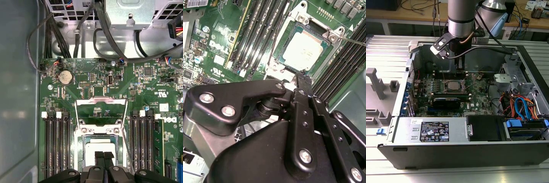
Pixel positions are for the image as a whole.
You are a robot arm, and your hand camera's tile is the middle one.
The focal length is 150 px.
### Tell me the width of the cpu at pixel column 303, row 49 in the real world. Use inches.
I'd estimate 1.7 inches.

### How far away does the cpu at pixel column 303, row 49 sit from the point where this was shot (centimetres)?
19.3 centimetres.

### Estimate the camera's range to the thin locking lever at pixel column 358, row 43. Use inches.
5.9 inches or so.

